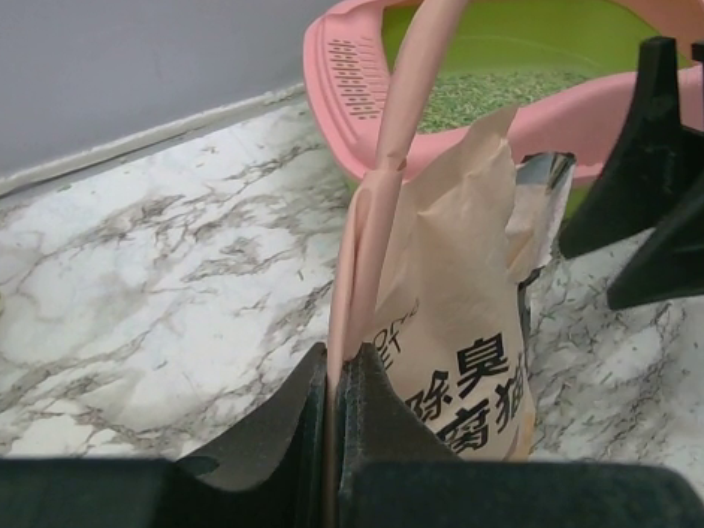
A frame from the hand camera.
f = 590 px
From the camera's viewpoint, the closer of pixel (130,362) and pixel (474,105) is pixel (130,362).
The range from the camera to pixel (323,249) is 502 millimetres.
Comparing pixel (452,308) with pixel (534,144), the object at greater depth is pixel (534,144).
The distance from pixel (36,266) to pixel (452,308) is 424 millimetres.
